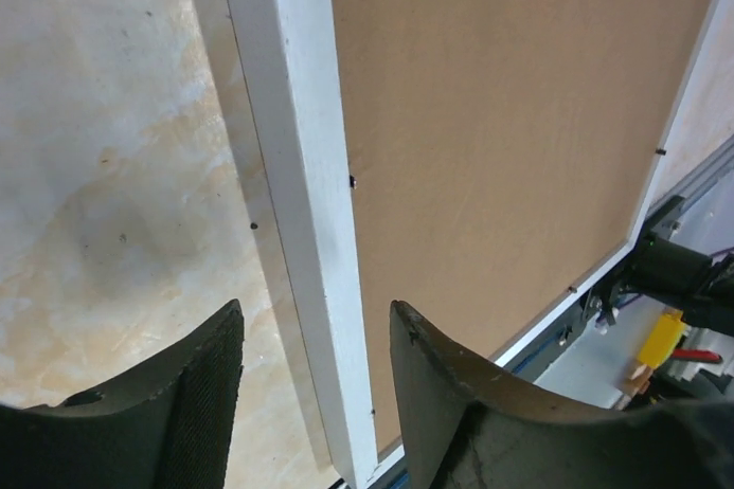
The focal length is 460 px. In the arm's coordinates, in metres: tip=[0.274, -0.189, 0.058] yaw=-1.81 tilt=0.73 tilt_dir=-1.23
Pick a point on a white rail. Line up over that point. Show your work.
White rail: pixel (305, 191)
Where the gripper would land: (251, 261)
Error right in the picture ≈ 0.008 m
Error up in the picture ≈ 0.035 m
Picture right, in the arm's axes = (cos(yaw), sin(yaw)) = (cos(-1.81), sin(-1.81)) = (-0.237, -0.972)
Picture up, in the arm's axes = (-sin(yaw), cos(yaw)) = (0.972, -0.237)
Move = error right × picture right + error up × picture up = 0.008 × (-0.237, -0.972) + 0.035 × (0.972, -0.237) = (0.032, -0.016) m
Goal = tip + move = (0.274, -0.189) + (0.032, -0.016) = (0.306, -0.205) m
Length of the move = √(0.032² + (-0.016)²) = 0.036 m
Lined up already (within 0.02 m)? 0.036 ≥ 0.02, so no
